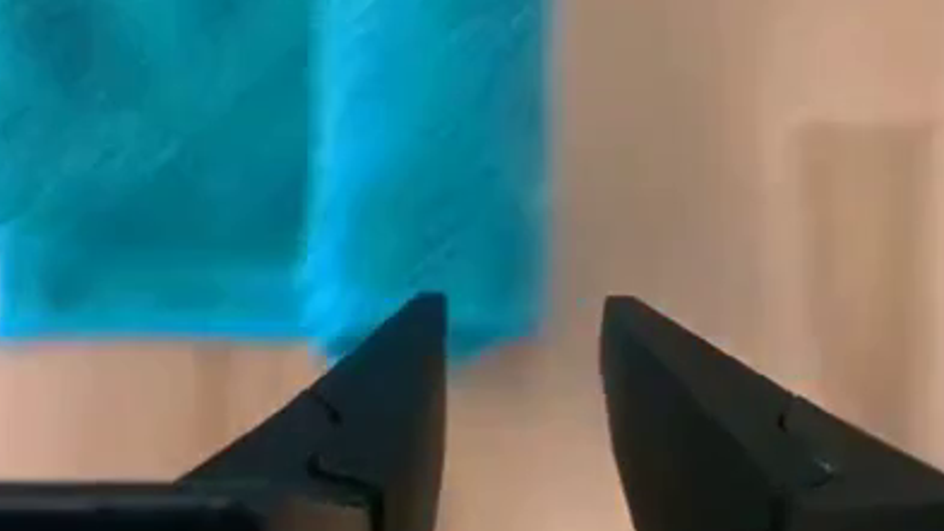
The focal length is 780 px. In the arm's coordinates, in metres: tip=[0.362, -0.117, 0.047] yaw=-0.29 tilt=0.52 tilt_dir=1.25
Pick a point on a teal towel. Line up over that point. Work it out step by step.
Teal towel: at (251, 109)
Spot straight below the gripper: (516, 334)
Gap right in the image: about -0.055 m
Gap up in the image: about 0.046 m
Image right, in the arm's axes = (cos(yaw), sin(yaw)) = (cos(-0.29), sin(-0.29)) = (0.958, -0.286)
Image up, in the arm's axes = (-sin(yaw), cos(yaw)) = (0.286, 0.958)
Move = gap right * image right + gap up * image up = -0.055 * (0.958, -0.286) + 0.046 * (0.286, 0.958) = (-0.040, 0.060) m
New position = tip + move = (0.362, -0.117) + (-0.040, 0.060) = (0.322, -0.057) m
Distance to move = sqrt((-0.040)^2 + 0.060^2) = 0.072 m
Lined up before moving (within 0.02 m)? 0.072 >= 0.02, so no
